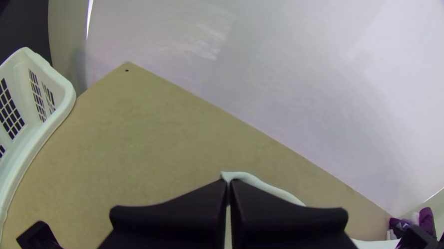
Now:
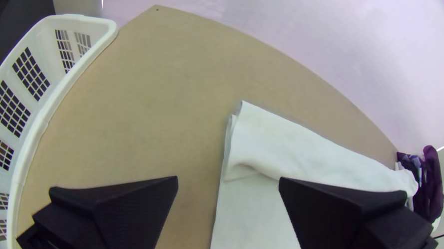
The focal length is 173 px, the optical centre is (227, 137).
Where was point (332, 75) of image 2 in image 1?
[327, 150]
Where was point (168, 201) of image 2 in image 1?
on the gripper
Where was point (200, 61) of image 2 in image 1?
[164, 168]
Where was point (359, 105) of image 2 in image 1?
[353, 177]
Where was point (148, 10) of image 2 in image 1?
[116, 69]
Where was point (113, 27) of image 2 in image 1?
[69, 95]
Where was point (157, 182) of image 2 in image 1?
on the gripper
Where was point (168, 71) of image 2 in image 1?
[122, 184]
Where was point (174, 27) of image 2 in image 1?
[139, 103]
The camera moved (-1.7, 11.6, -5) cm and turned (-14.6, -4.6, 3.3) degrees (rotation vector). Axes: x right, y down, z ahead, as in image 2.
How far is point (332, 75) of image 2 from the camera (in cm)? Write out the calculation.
Match in image 1: (327, 150)
Lens distortion: too large to triangulate
Depth by eye ≈ 46.7 cm
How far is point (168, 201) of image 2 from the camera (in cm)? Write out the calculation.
Match in image 1: it moves with the camera, so can't triangulate
Depth by eye ≈ 9.1 cm
